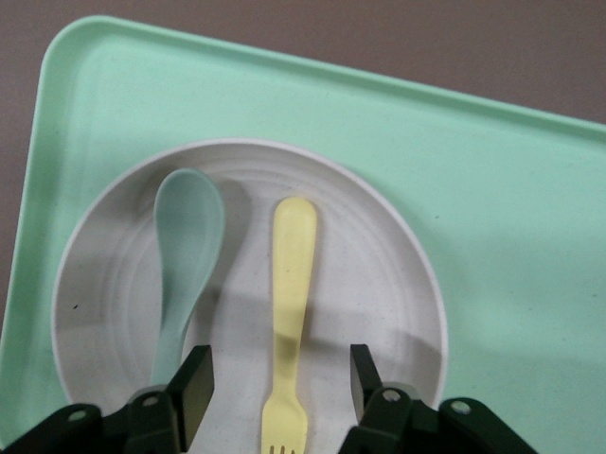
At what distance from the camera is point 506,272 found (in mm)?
185

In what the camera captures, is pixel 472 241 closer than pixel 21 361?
Yes

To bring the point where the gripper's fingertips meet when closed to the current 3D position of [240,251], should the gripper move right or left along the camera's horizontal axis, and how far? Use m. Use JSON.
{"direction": "left", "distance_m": 0.024}

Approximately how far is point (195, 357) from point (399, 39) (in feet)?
0.584

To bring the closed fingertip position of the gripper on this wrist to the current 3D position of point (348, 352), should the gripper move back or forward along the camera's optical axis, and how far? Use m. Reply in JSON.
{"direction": "forward", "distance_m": 0.031}

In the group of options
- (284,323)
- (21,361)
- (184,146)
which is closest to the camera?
(184,146)

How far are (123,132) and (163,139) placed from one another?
0.077ft

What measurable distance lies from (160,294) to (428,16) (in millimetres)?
202

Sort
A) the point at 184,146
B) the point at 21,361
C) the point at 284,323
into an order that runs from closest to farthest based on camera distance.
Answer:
the point at 184,146 → the point at 284,323 → the point at 21,361

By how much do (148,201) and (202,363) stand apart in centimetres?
9.1

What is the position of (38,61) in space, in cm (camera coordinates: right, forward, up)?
(-15.2, 20.6, 9.5)

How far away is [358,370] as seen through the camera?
136 mm

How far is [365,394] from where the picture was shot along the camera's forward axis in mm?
122

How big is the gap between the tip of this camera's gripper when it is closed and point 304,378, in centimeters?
4.4

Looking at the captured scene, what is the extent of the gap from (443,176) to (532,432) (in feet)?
0.469

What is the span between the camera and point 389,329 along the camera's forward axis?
0.192m

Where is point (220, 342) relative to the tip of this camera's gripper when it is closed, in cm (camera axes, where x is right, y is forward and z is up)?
(-3.6, 3.9, -0.4)

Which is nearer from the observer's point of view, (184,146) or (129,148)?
(184,146)

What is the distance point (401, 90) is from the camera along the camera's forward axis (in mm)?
180

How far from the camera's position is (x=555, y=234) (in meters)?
0.181

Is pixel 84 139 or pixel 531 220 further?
pixel 84 139

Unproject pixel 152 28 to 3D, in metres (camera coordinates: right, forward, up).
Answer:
(-0.078, 0.186, 0.102)

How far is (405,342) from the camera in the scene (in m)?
0.191

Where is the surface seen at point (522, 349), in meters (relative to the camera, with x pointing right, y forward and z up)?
(0.112, 0.188, -0.063)

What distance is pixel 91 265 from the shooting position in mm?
192

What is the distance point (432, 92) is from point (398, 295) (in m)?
0.103

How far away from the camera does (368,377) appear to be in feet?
0.422
